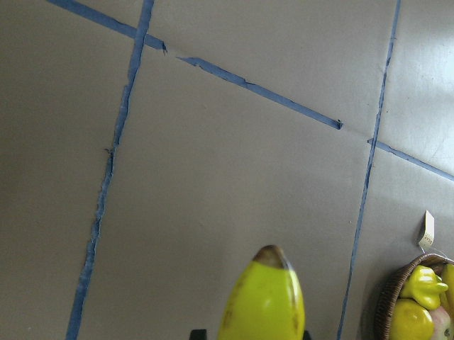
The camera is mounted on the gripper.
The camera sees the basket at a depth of 52.6 centimeters.
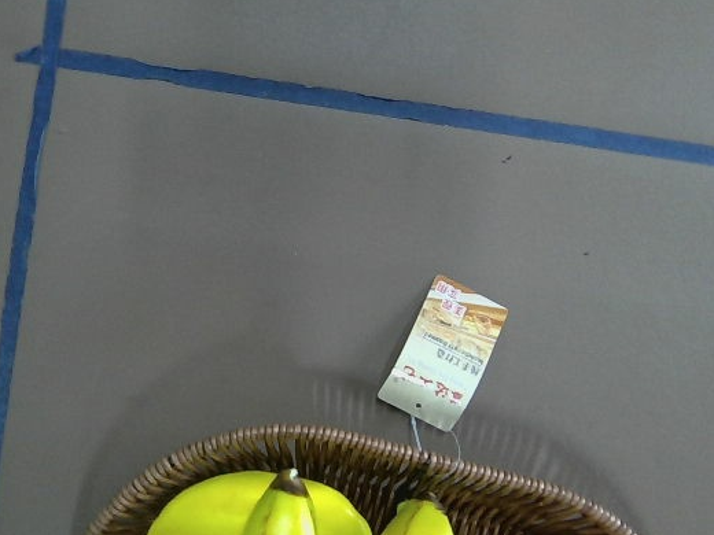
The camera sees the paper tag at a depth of 32.3 centimeters.
